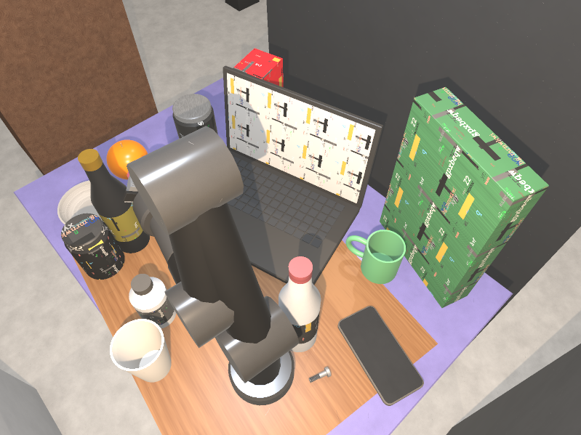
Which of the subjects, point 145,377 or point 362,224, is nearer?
point 145,377

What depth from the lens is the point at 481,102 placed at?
795mm

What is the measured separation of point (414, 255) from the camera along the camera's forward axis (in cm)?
78.7

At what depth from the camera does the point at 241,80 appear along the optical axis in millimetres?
820

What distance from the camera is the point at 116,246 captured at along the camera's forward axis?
0.777 m

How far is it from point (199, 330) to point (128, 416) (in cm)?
107.1

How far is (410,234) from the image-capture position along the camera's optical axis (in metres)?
0.772

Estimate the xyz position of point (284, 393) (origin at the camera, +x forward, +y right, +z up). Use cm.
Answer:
(67.3, -0.9, -26.7)

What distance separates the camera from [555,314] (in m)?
1.542

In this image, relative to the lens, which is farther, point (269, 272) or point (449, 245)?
point (269, 272)

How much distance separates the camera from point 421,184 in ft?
2.238

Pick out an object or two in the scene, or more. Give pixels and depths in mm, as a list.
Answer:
- laptop (294, 172): 902 mm
- box (455, 194): 613 mm
- bottle (151, 300): 676 mm

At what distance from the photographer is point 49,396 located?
4.566ft

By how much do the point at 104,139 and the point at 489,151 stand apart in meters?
1.699

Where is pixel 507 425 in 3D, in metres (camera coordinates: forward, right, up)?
(0.740, 0.362, -0.347)

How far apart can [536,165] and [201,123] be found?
638mm

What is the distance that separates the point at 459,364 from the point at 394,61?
102.3 centimetres

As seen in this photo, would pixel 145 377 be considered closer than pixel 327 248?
Yes
